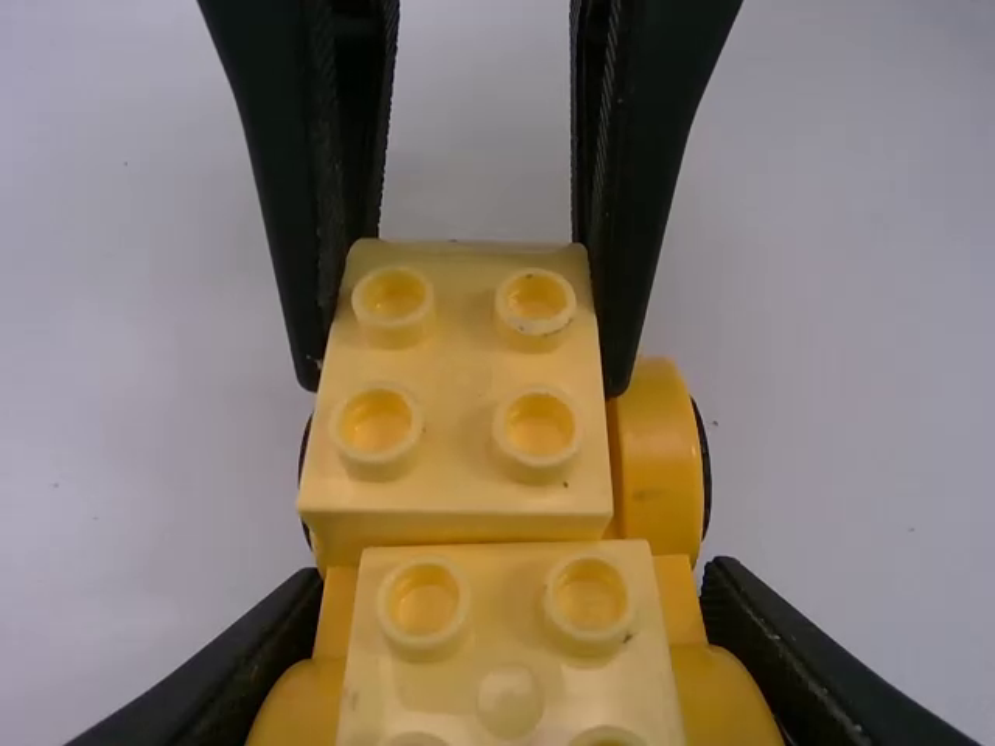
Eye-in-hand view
Question: my fingertips and the yellow studded block: how far apart?
Answer: Estimated at 1.5 inches.

Question: Measure how far the car sits above or below the gripper's centerline in the wrist view.
Answer: 1.1 inches up in the tool frame.

Question: sideways offset the car vs gripper
Answer: 0.7 inches to the right or so.

